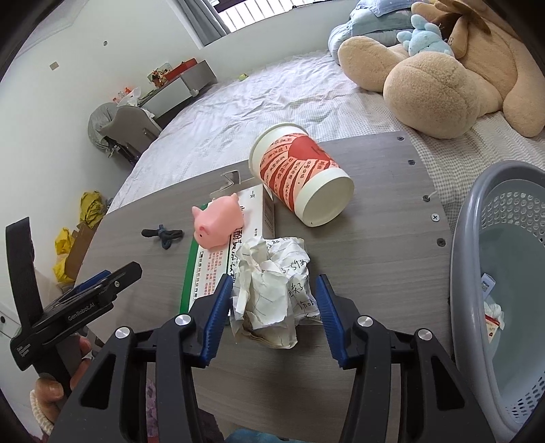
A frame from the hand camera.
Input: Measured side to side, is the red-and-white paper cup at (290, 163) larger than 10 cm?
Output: No
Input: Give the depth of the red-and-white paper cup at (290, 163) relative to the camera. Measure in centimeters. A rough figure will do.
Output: 16 cm
